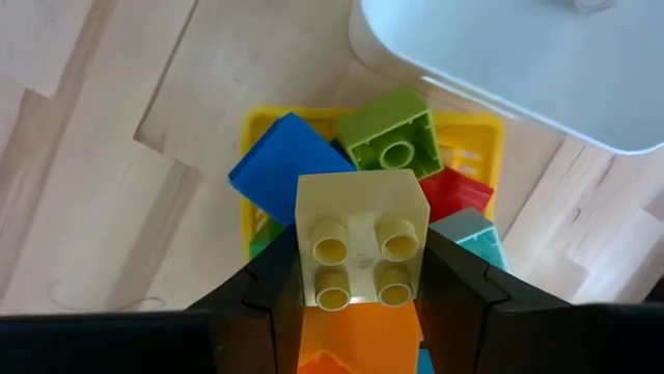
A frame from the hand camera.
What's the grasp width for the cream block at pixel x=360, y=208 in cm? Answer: ~3 centimeters
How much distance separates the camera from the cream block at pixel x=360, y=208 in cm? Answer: ~8 centimeters
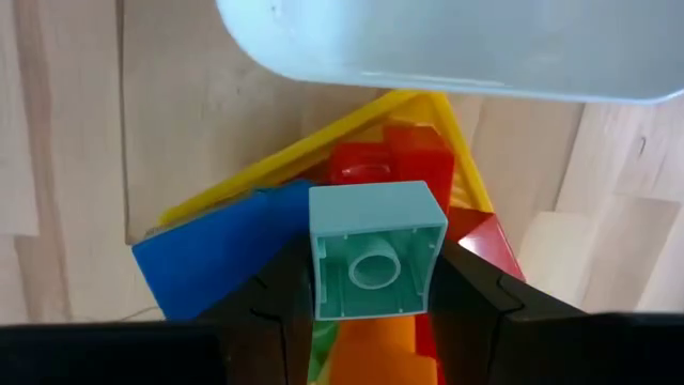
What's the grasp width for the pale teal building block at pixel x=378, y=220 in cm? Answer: ~3 centimeters
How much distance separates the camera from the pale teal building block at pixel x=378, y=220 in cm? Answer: ~8 centimeters
